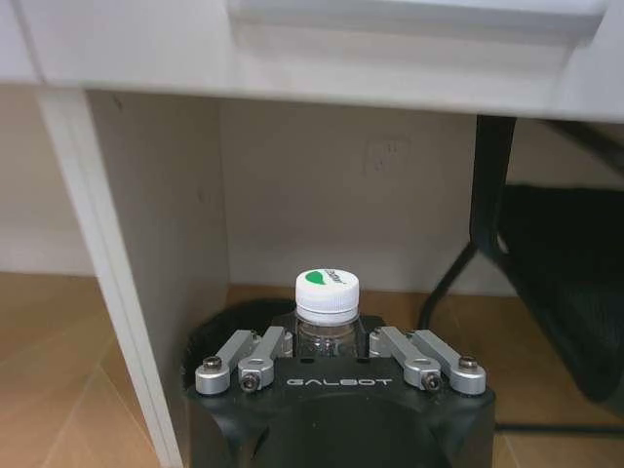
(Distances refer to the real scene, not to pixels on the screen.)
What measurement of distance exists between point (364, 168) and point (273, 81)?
592mm

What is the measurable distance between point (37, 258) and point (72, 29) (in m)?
0.975

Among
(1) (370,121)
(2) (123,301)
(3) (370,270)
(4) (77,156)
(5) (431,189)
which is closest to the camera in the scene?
(4) (77,156)

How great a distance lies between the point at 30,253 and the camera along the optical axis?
1.003m

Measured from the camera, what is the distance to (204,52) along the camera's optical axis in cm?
24.8

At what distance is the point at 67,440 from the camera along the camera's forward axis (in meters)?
0.658

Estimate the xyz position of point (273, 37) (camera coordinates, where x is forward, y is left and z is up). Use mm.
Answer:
(245, 22, 129)

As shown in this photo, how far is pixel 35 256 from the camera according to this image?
100.8 centimetres

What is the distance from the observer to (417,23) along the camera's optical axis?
240 mm

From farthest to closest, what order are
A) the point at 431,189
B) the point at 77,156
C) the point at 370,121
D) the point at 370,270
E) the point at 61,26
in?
the point at 370,270
the point at 431,189
the point at 370,121
the point at 77,156
the point at 61,26

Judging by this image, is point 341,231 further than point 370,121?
Yes

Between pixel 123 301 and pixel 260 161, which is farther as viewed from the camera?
pixel 260 161

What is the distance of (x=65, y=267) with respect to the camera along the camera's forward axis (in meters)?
1.023

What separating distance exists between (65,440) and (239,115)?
66.9 cm

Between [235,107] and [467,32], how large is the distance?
0.588 meters

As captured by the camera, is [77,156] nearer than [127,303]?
Yes

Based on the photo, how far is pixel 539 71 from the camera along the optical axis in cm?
25.5

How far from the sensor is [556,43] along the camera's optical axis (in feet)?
0.801

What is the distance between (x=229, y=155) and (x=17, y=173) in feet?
1.672

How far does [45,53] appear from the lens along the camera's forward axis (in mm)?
249

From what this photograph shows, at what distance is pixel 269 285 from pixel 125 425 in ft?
1.454

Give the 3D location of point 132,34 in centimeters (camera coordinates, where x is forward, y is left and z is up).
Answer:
(24.2, 11.2, 13.0)

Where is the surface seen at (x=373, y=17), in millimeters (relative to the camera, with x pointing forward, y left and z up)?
(236, -41, 137)
